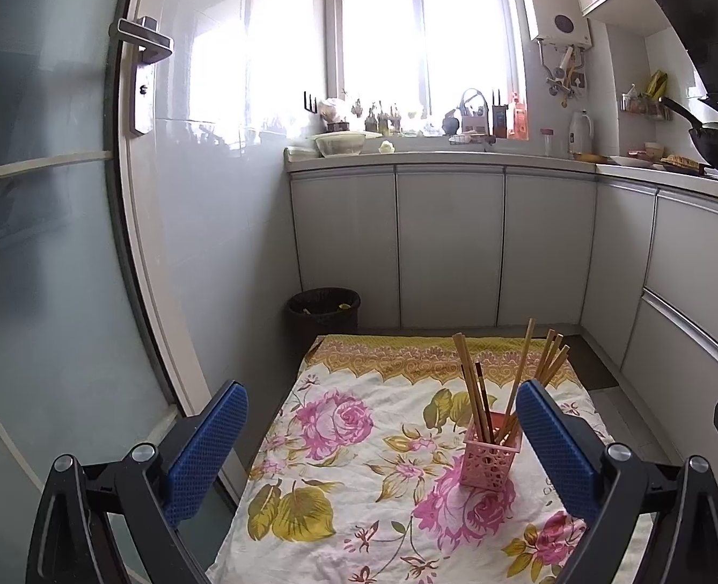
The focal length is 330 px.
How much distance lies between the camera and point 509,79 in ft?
4.671

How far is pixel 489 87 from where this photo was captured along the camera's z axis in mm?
1481

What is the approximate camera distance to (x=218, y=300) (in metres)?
0.762

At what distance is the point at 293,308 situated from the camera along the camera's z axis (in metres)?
1.181

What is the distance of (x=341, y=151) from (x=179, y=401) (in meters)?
1.202

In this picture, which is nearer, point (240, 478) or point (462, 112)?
point (240, 478)

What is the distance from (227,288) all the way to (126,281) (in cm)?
45.1

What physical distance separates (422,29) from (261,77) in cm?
115.9

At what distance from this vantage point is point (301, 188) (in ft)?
3.953

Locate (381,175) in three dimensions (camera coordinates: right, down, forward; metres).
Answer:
(0.076, -0.418, 1.145)

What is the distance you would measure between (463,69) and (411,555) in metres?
2.019

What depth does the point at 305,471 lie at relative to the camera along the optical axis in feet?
1.530

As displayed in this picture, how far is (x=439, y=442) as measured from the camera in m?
0.506

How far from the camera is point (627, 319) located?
2.805 ft

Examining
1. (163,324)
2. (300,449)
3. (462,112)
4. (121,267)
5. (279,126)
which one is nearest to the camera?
(121,267)

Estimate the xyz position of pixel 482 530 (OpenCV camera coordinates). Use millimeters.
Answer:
(158, 320, 335)

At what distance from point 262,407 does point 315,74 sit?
1.538m

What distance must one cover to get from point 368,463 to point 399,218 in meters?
0.906

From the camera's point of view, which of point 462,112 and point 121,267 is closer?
point 121,267

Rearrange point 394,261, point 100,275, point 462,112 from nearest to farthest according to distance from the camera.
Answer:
point 100,275, point 394,261, point 462,112

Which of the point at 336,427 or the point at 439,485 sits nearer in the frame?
the point at 439,485

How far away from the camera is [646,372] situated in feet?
2.356

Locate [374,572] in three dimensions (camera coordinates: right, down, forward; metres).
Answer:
(0.010, 0.343, 0.296)
